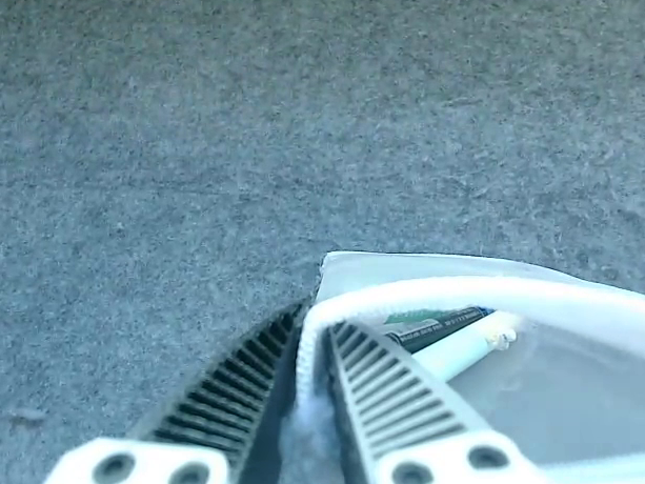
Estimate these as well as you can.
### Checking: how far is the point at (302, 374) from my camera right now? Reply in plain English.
Looks like 11.6 cm.

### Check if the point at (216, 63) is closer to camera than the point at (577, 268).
No.

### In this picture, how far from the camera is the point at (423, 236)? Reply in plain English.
That's 30.1 cm.

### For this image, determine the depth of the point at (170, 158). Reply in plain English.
33.6 cm or so.

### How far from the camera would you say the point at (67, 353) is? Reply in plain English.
The point at (67, 353) sits about 31.5 cm away.

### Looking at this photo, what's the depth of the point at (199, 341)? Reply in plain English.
Around 30.4 cm.

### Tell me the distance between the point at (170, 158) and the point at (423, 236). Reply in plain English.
About 18.3 cm, straight-line.

